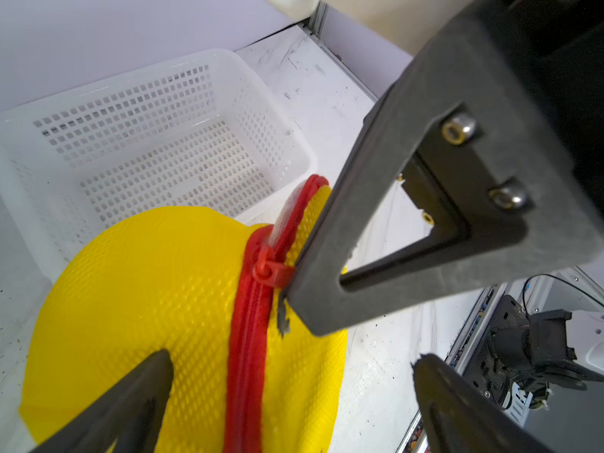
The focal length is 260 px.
**Question:** Give the fingertip-relative position of the white perforated basket near (124, 105), gripper frame. (Unit: cm)
**Answer:** Left by 26 centimetres / up by 6 centimetres / forward by 35 centimetres

